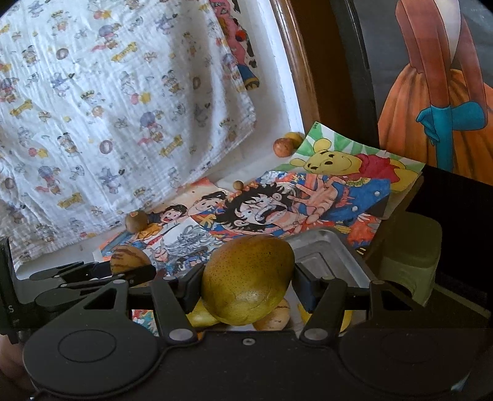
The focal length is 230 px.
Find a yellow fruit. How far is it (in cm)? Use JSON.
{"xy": [247, 274], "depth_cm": 10.8}
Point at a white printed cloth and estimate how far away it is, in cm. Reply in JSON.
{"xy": [122, 101], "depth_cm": 45.0}
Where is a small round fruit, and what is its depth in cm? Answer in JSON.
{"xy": [283, 146], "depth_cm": 70.6}
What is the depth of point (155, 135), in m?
0.528
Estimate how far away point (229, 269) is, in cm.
11.1
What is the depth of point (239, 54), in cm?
59.1
